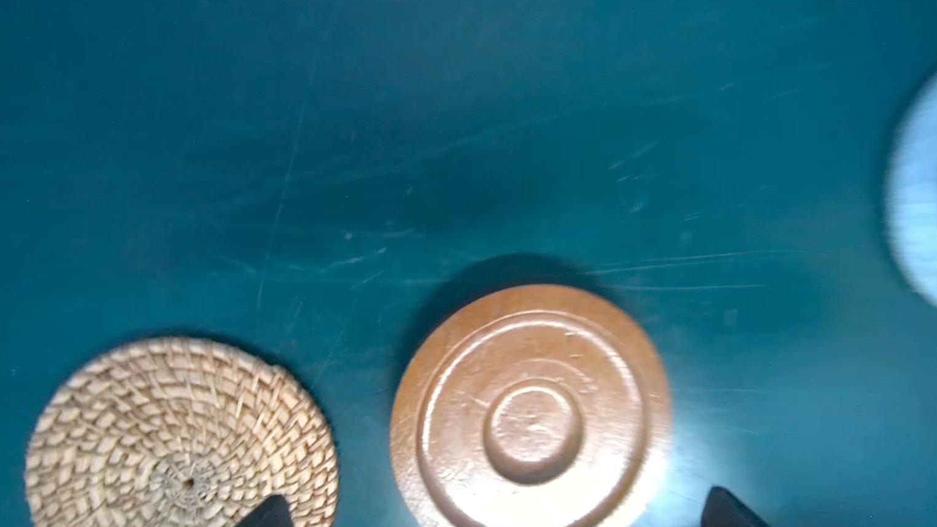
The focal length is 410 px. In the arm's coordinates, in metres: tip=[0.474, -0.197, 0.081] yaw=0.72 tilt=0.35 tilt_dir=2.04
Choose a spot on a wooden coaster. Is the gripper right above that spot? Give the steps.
Wooden coaster: at (530, 426)
Spot straight below the gripper: (476, 387)
Error right in the image ≈ 0.020 m
Error up in the image ≈ -0.016 m
Image right, in the arm's axes = (cos(yaw), sin(yaw)) = (cos(0.72), sin(0.72)) = (0.752, 0.659)
Image up, in the arm's axes = (-sin(yaw), cos(yaw)) = (-0.659, 0.752)
Move = error right * image right + error up * image up = 0.020 * (0.752, 0.659) + (-0.016) * (-0.659, 0.752) = (0.026, 0.001) m
Target = tip + move = (0.474, -0.197) + (0.026, 0.001) = (0.500, -0.196) m
Distance to move = sqrt(0.026^2 + 0.001^2) = 0.026 m
Lined up (within 0.02 m)? 0.026 >= 0.02, so no
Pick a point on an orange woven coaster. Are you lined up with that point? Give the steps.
Orange woven coaster: at (179, 465)
Spot straight below the gripper: (476, 387)
Error right in the image ≈ -0.108 m
Error up in the image ≈ -0.023 m
Image right, in the arm's axes = (cos(yaw), sin(yaw)) = (cos(0.72), sin(0.72)) = (0.752, 0.659)
Image up, in the arm's axes = (-sin(yaw), cos(yaw)) = (-0.659, 0.752)
Move = error right * image right + error up * image up = -0.108 * (0.752, 0.659) + (-0.023) * (-0.659, 0.752) = (-0.066, -0.088) m
Target = tip + move = (0.474, -0.197) + (-0.066, -0.088) = (0.408, -0.285) m
Distance to move = sqrt((-0.066)^2 + (-0.088)^2) = 0.110 m
Lined up (within 0.02 m)? 0.110 >= 0.02, so no
